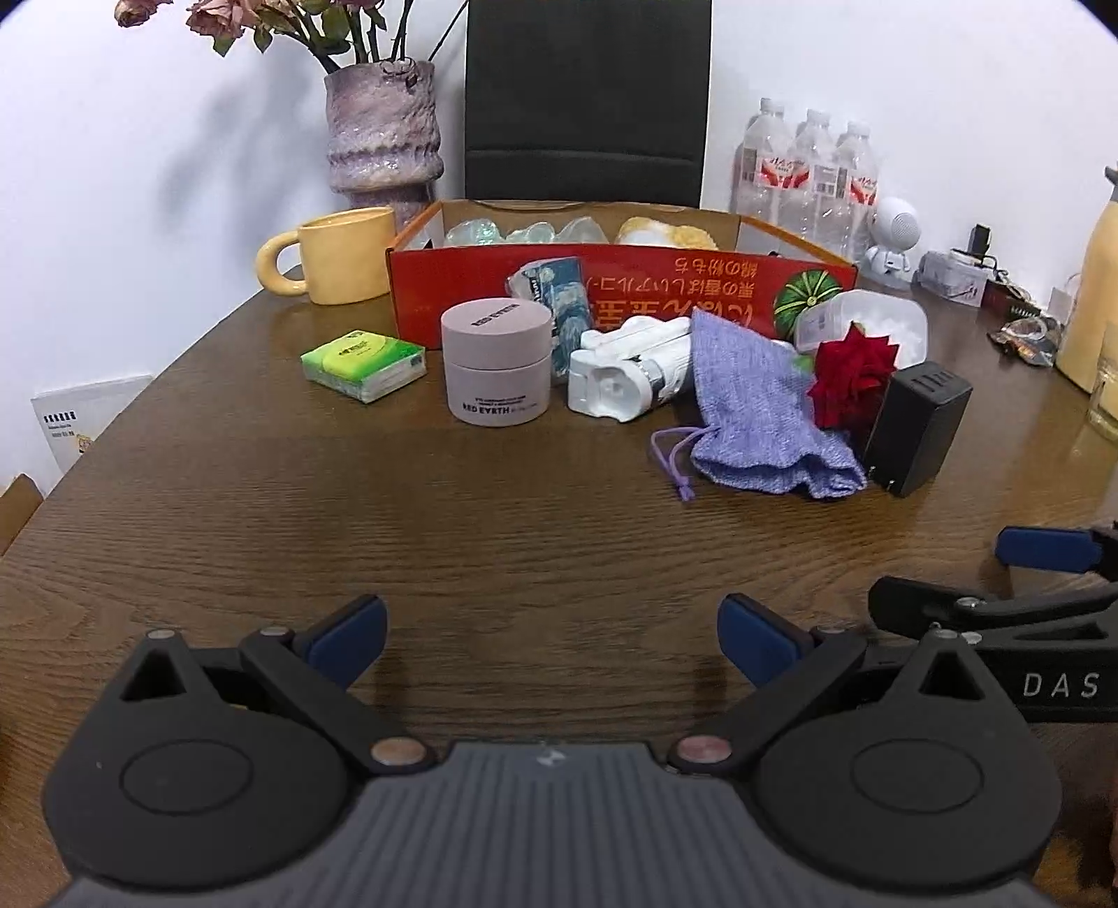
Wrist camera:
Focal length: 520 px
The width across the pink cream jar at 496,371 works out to 5.1 cm.
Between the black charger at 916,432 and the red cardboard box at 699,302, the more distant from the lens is the red cardboard box.
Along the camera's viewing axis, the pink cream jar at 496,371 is 23.6 cm out.
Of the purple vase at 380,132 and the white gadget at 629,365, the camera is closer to the white gadget.
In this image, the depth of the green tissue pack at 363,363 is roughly 27.3 cm.
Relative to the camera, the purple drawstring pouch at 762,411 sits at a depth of 22.8 cm.
